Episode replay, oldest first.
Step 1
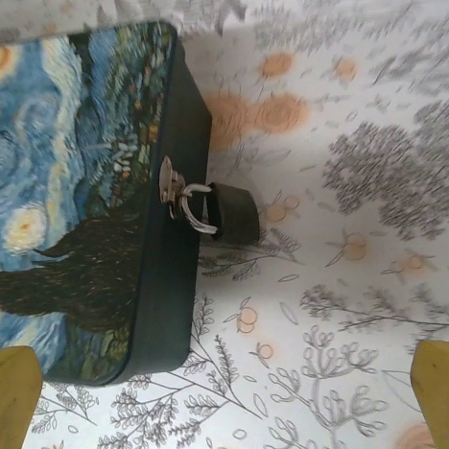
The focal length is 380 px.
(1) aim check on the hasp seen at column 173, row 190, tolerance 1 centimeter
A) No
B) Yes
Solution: A)
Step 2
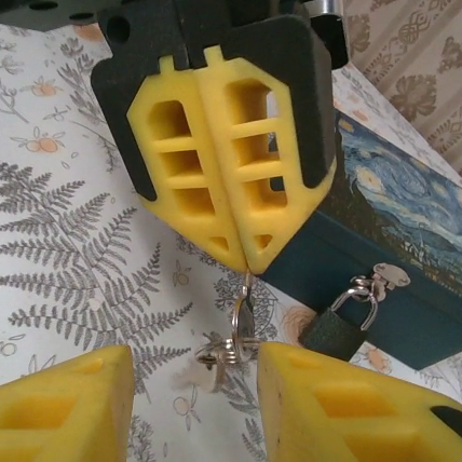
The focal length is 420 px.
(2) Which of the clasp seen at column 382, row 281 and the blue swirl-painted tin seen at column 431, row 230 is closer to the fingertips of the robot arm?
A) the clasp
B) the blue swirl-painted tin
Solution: A)
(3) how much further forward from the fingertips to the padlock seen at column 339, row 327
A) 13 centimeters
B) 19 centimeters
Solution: A)
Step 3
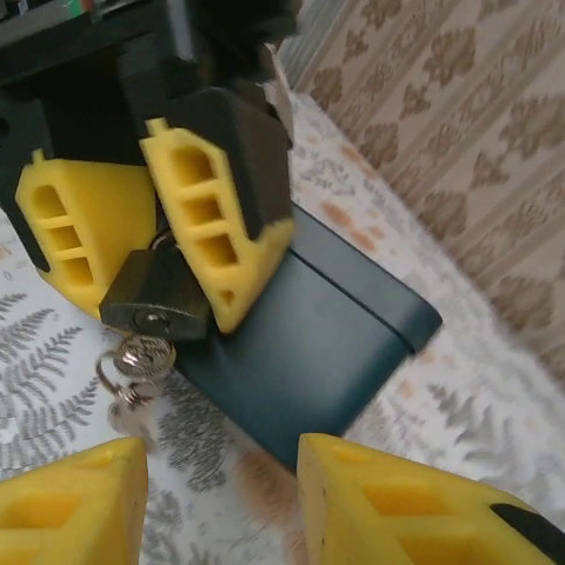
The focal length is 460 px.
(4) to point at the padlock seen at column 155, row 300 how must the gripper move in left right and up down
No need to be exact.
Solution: left 2 centimeters, up 1 centimeter
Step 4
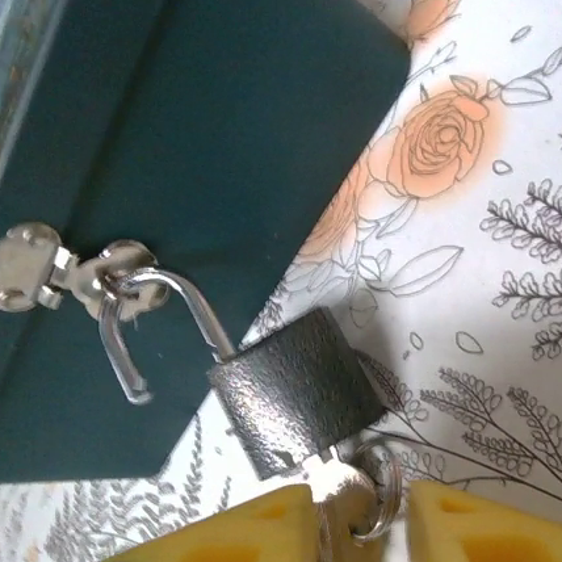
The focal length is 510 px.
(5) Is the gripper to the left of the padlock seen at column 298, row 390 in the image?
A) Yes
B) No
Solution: B)
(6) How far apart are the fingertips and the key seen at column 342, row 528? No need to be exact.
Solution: 2 centimeters
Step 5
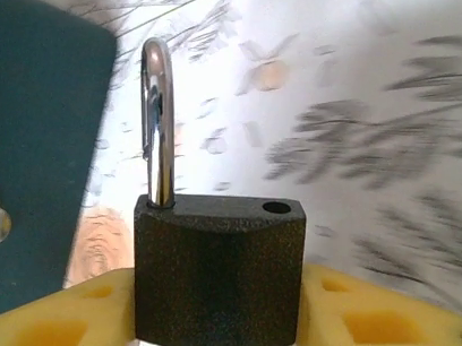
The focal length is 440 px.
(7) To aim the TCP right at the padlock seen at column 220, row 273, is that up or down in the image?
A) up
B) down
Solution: A)
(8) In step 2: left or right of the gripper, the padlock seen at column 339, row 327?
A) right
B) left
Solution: A)
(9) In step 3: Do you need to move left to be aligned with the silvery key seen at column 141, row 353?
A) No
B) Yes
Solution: B)
